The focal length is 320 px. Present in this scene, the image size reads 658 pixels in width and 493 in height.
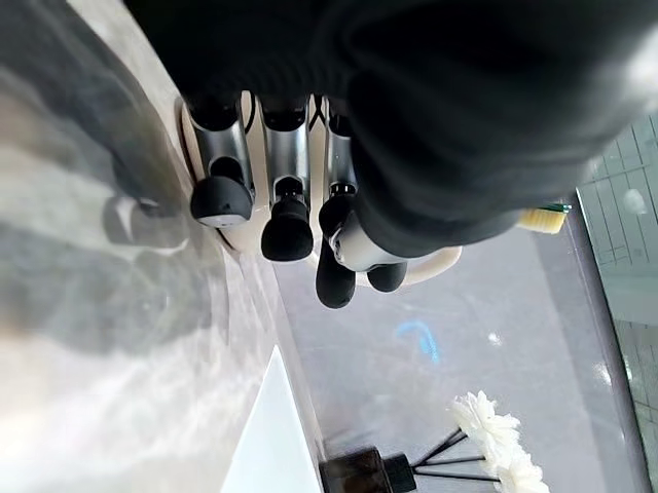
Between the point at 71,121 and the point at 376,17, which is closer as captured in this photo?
the point at 376,17

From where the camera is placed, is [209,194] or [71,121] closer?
[71,121]

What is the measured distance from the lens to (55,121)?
6.2 centimetres

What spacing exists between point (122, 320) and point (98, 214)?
0.023 metres

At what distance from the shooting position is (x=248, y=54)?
0.062 metres

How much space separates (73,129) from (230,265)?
0.096m

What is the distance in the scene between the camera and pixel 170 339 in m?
0.084

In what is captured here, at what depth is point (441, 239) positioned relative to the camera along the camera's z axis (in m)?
0.073

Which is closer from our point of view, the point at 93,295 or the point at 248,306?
the point at 93,295

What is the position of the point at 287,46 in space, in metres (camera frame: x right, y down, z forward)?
(-0.009, -0.039, 0.058)

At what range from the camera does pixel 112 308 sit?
0.065m

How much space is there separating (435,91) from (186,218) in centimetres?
10.0

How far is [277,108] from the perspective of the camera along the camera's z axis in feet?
0.398

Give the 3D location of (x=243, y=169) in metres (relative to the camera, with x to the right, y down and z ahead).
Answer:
(-0.035, -0.036, 0.121)

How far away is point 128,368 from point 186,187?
8.2cm

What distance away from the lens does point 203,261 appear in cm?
12.4

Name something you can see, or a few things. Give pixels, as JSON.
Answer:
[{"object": "cup", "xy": [432, 269]}]

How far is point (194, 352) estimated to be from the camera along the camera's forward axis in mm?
97
